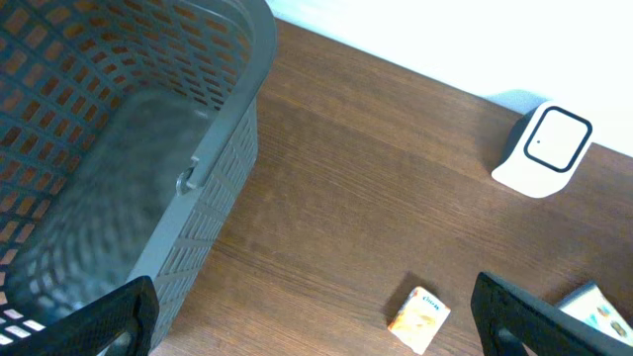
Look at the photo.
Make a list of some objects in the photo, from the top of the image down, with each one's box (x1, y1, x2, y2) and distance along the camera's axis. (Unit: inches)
1. gray plastic basket: [0, 0, 276, 352]; 20.0 in
2. small white orange packet: [388, 287, 450, 355]; 17.7 in

